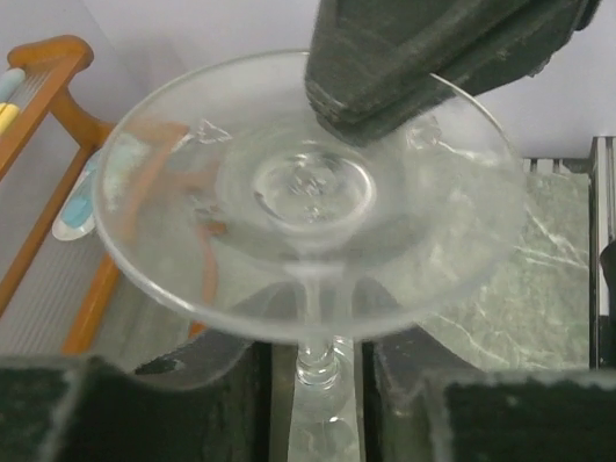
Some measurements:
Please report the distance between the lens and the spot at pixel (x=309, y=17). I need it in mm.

651 millimeters

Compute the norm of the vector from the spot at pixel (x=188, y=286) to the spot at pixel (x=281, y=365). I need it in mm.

38 millimeters

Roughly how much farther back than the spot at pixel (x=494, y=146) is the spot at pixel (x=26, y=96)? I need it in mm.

461 millimeters

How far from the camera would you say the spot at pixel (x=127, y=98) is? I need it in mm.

845 millimeters

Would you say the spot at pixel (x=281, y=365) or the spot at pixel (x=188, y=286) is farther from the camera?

the spot at pixel (x=281, y=365)

